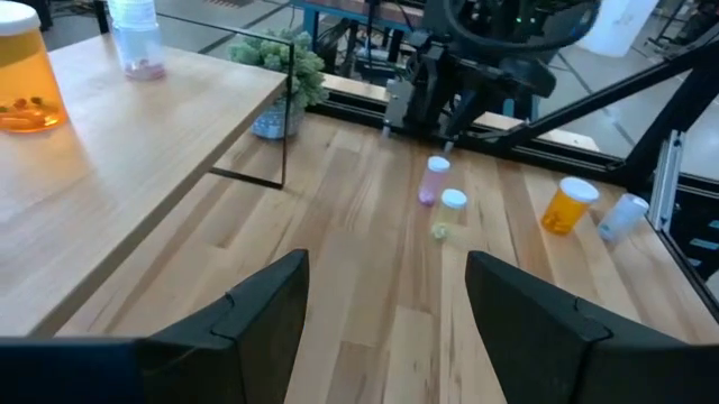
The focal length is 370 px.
| hand lateral shift for the small pale bottle located at <453, 205> | 87 mm to the right. |
| the small pale bottle located at <453, 205> depth along approach from the jaw tips | 273 mm. |
| fingers-to-wide orange bottle located at <30, 100> vertical offset, tool frame | 40 mm up. |
| wrist image vertical delta from the gripper's centerline to the small green potted plant | 82 mm up. |
| gripper lateral delta to the pink bottle located at <438, 164> | 83 mm to the right. |
| approach-axis distance from the jaw tips to the small green potted plant | 406 mm. |
